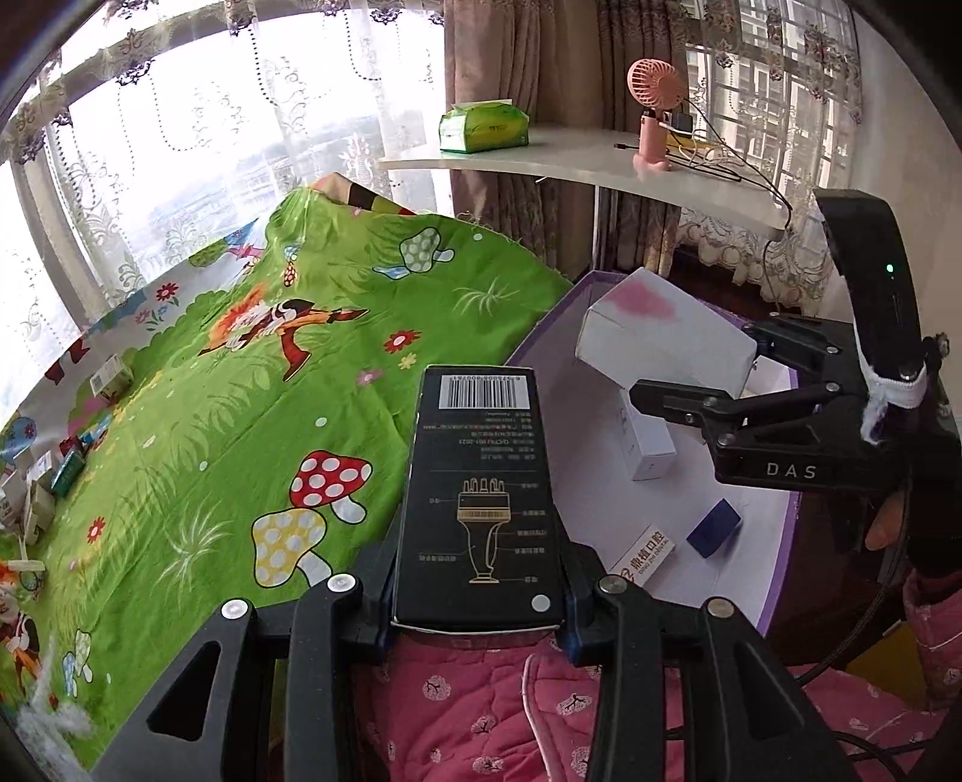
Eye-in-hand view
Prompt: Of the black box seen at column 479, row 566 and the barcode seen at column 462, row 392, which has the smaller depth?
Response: black box

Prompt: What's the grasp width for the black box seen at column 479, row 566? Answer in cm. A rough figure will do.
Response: 4

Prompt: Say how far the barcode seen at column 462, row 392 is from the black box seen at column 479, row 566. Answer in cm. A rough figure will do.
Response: 5

